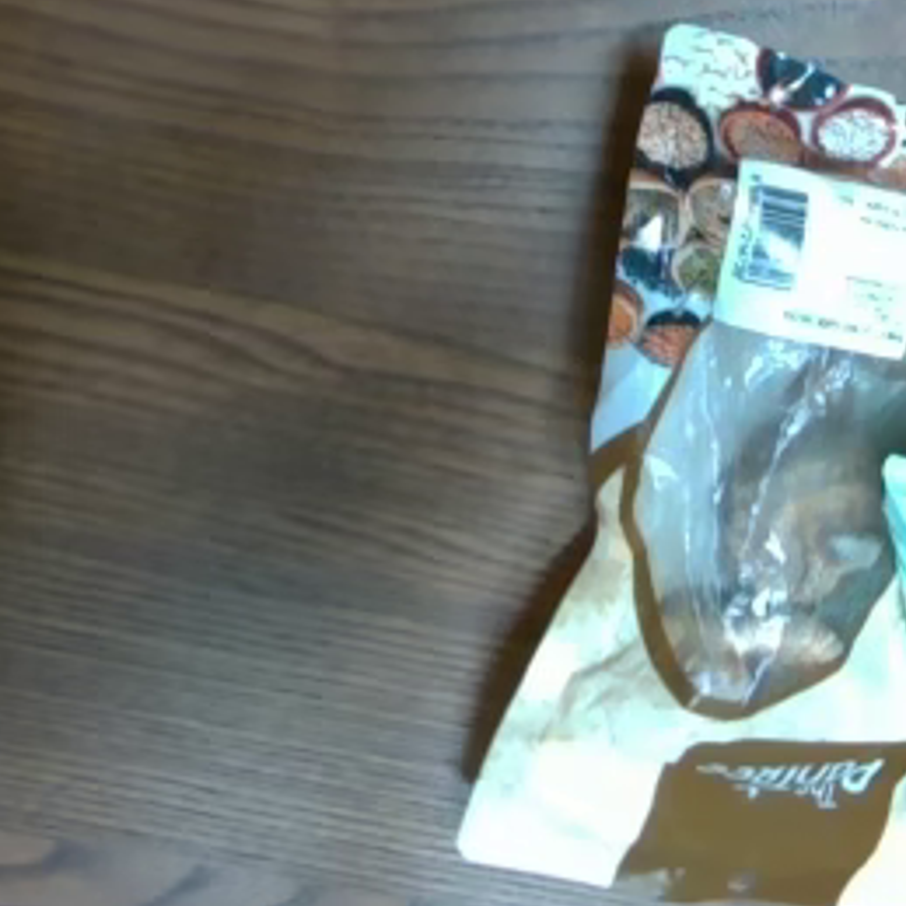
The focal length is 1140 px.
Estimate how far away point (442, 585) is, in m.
0.312
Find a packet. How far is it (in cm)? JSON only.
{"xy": [837, 673], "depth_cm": 29.3}
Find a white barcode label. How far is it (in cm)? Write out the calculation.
Pixel: (820, 281)
Endpoints: (810, 339), (840, 185)
Apparent span = sqrt((840 - 810)^2 + (339 - 185)^2) = 157 px
Actual span ≈ 3.8 cm
Depth = focal length * actual span / apparent span = 1140 * 3.8 / 157 = 27.6 cm
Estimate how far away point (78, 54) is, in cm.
28.9
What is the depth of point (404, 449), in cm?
30.7
